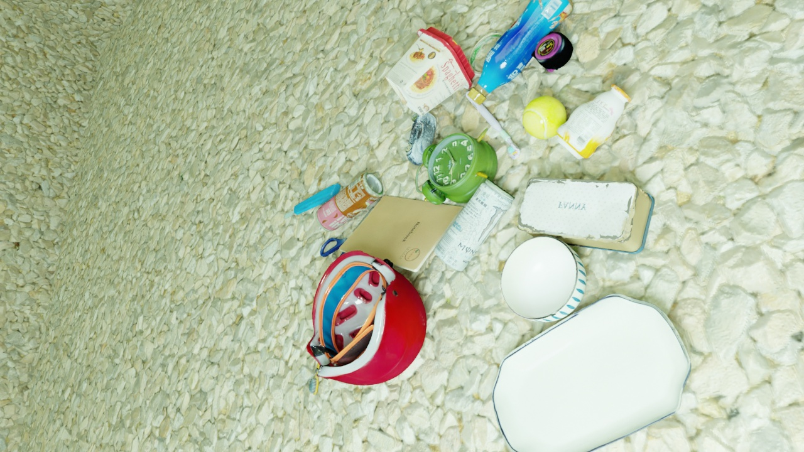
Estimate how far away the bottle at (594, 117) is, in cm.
82.1
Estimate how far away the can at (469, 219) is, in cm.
91.7
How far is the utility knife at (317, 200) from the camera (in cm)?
128.4
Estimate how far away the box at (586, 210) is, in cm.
79.0
